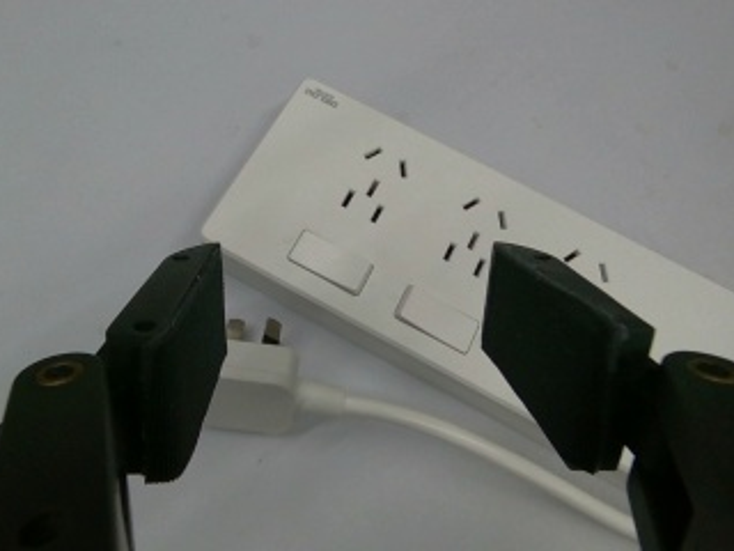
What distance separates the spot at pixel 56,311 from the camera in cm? ~18.5 centimetres
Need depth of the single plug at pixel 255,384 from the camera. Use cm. ~15.5 centimetres
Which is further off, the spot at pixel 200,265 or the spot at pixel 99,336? the spot at pixel 99,336
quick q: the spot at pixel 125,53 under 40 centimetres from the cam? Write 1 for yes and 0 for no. 1
